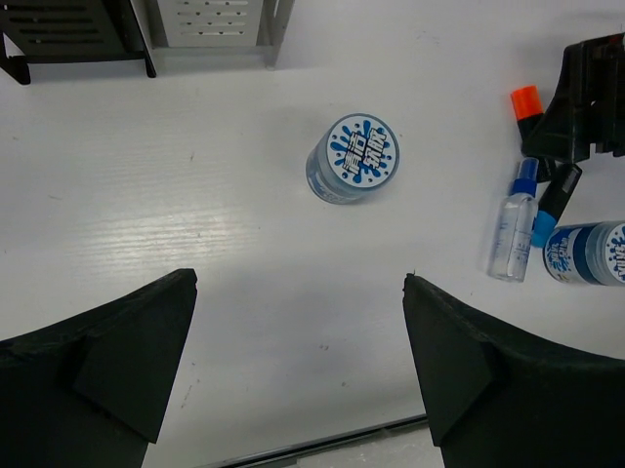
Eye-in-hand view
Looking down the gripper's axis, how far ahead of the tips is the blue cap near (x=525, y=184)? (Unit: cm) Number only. 21.1
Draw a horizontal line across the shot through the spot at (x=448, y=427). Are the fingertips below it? no
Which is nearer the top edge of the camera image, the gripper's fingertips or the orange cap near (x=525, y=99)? the orange cap near (x=525, y=99)
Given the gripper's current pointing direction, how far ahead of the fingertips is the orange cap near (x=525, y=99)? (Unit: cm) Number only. 29.3
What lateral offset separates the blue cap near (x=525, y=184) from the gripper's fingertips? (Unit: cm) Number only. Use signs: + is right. +22.4
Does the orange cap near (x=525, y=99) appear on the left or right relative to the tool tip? right
